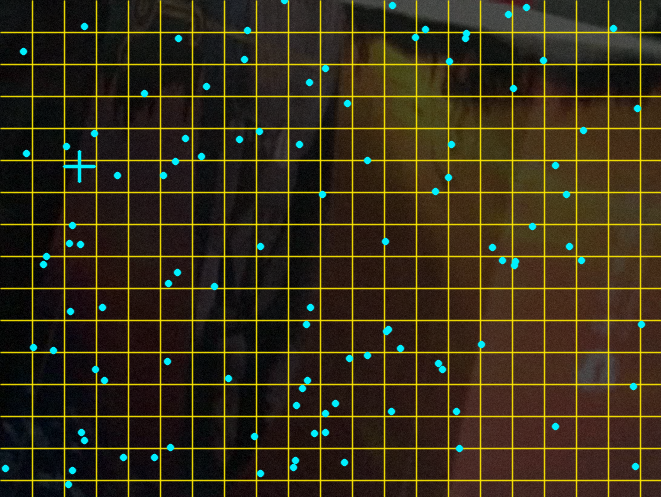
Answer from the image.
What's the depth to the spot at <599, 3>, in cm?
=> 12.4
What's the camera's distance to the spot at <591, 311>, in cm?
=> 10.3
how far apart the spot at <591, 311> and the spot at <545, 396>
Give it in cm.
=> 0.9
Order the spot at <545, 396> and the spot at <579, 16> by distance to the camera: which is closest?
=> spot at <545, 396>
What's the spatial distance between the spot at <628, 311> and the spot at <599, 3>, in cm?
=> 4.0
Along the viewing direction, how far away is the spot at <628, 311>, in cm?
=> 10.4
